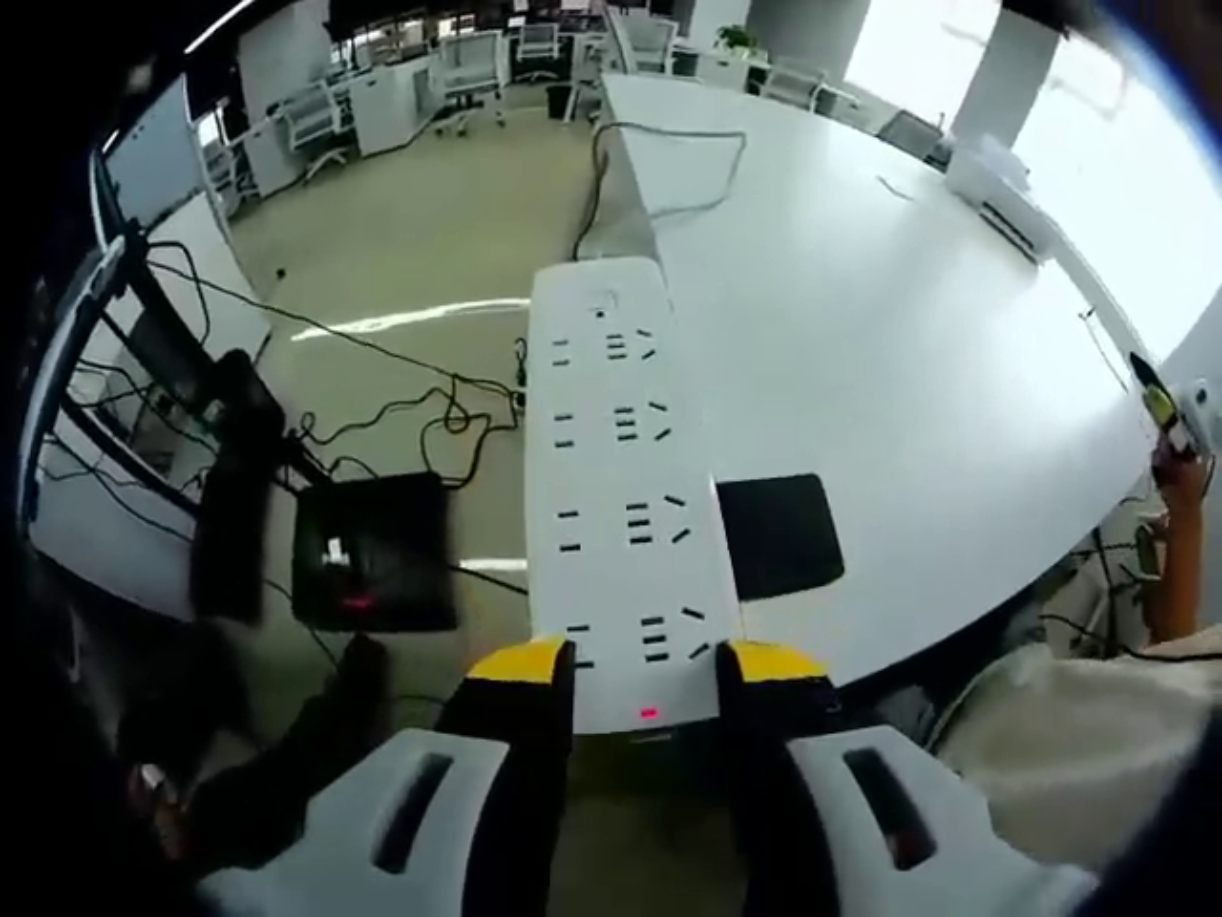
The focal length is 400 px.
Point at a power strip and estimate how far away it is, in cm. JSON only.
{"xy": [617, 501], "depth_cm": 14.7}
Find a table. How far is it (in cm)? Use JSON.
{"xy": [917, 362], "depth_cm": 23.2}
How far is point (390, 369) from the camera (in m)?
1.061
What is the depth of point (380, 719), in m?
0.641
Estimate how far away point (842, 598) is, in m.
0.150
